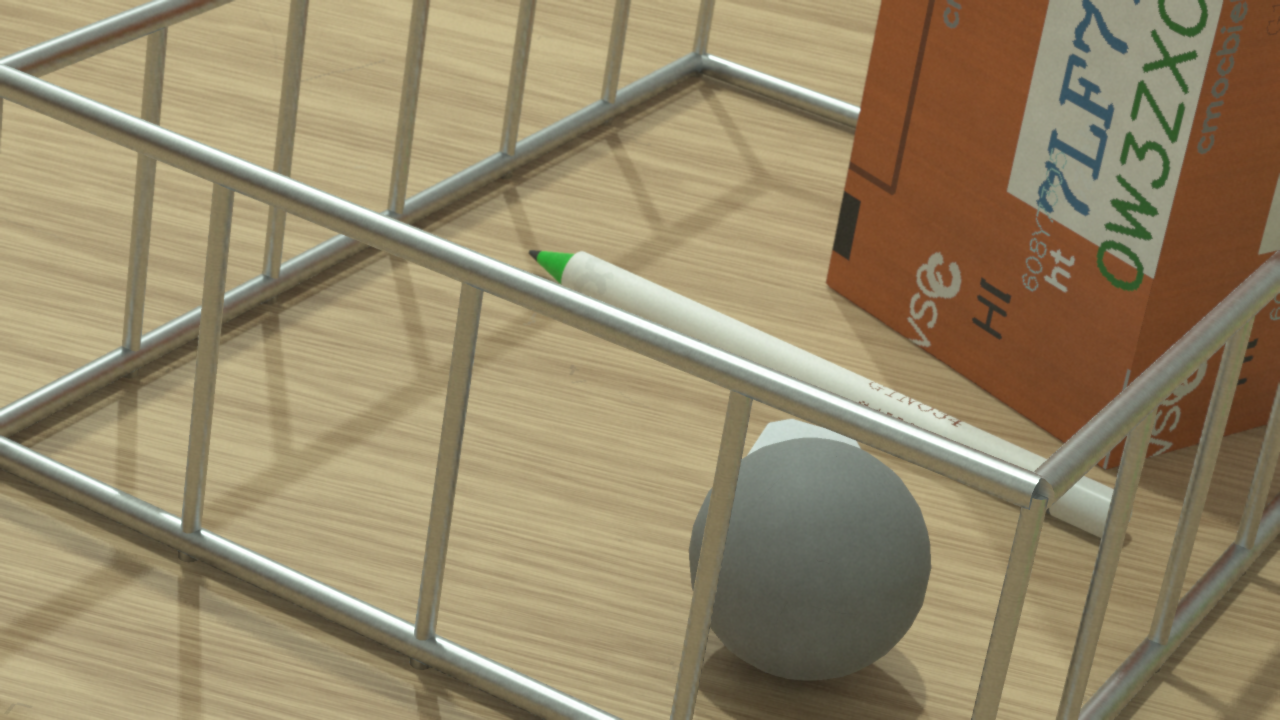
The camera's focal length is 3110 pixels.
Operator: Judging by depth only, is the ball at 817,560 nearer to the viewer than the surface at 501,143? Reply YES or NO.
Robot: YES.
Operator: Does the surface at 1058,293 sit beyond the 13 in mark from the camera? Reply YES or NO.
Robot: YES.
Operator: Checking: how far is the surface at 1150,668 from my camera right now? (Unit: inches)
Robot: 22.3 in.
